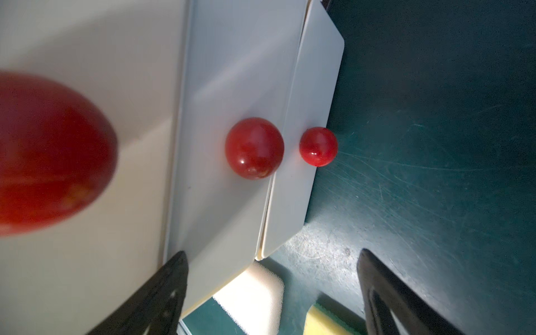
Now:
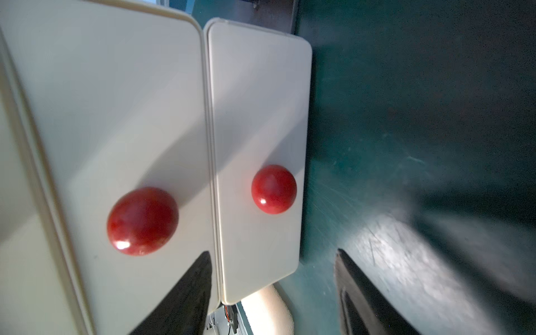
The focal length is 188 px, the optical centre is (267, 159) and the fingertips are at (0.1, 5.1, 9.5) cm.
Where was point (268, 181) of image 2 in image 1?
[319, 138]
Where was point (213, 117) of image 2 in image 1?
[294, 73]
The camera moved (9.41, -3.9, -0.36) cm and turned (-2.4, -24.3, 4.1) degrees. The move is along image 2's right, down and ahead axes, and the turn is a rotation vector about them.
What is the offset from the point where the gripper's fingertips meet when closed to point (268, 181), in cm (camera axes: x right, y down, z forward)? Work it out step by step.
In image 1: (319, 138)
Lens distortion: small
Without the rotation = (319, 138) rotated by (2.4, 24.3, -4.1) degrees = (422, 116)
Parallax in x = 422 - 268 = 154 px
Pixels from centre = 422 - 267 = 155 px
Depth = (focal length · move right - pixels from centre · move ahead) / parallax = (188 · 9.41 - 155 · (-0.36)) / 154 = (1769.08 - (-55.8)) / 154 = 1824.88 / 154 = 11.8 cm
Right of the camera = (x - centre x) · depth / focal length = (268 - 267) · 11.8 / 188 = 0.1 cm
Down from the camera = (y - centre y) · depth / focal length = (181 - 159) · 11.8 / 188 = 1.4 cm
Offset = (right, down, depth) - fingertips = (0.1, 1.4, 11.8) - (0.1, 5.1, 9.5) = (0.0, -3.7, 2.3) cm
Would closing now pinch that exact spot? no
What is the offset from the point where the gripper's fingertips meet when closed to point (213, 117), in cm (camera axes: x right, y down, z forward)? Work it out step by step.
In image 1: (294, 73)
Lens distortion: small
Without the rotation = (294, 73) rotated by (2.4, 24.3, -4.1) degrees = (380, 43)
Parallax in x = 380 - 213 = 167 px
Pixels from centre = 380 - 267 = 113 px
Depth = (focal length · move right - pixels from centre · move ahead) / parallax = (188 · 9.41 - 113 · (-0.36)) / 167 = (1769.08 - (-40.68)) / 167 = 1809.76 / 167 = 10.8 cm
Right of the camera = (x - centre x) · depth / focal length = (213 - 267) · 10.8 / 188 = -3.1 cm
Down from the camera = (y - centre y) · depth / focal length = (117 - 159) · 10.8 / 188 = -2.4 cm
Offset = (right, down, depth) - fingertips = (-3.1, -2.4, 10.8) - (0.1, 5.1, 9.5) = (-3.2, -7.5, 1.3) cm
Would closing now pinch that exact spot? no
